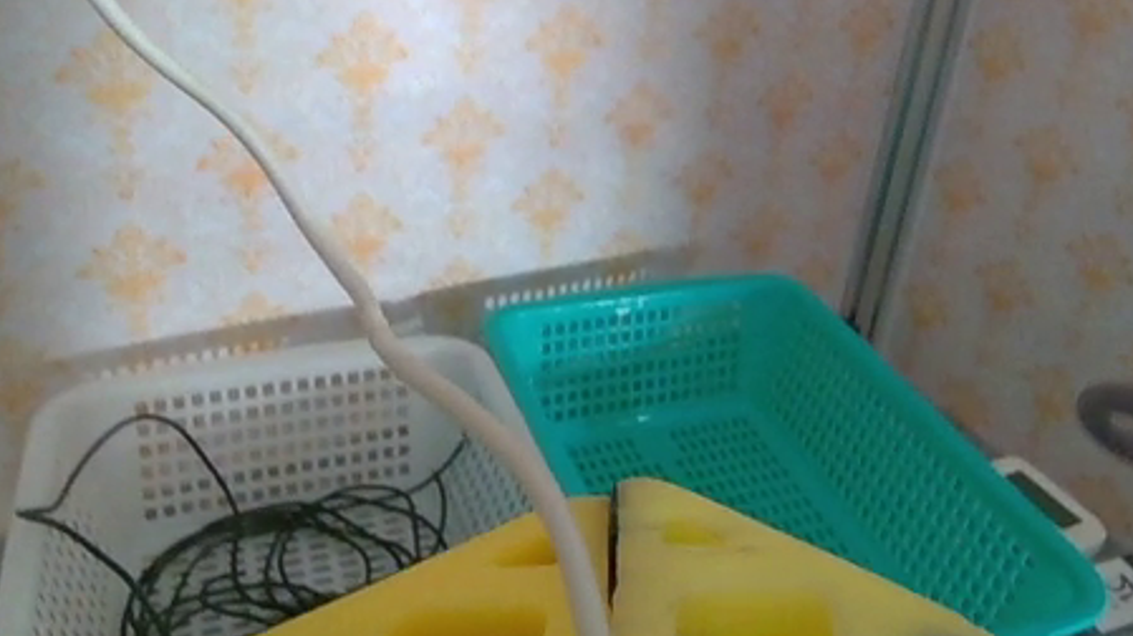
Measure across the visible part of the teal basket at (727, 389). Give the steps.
Real size: about 37.3 cm
Edges: (491, 317), (1050, 522)
Size in pixels = sqrt((1050 - 491)^2 + (522 - 317)^2) = 595 px
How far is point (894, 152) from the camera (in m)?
0.895
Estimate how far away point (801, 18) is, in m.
0.797
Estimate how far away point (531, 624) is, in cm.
7.2
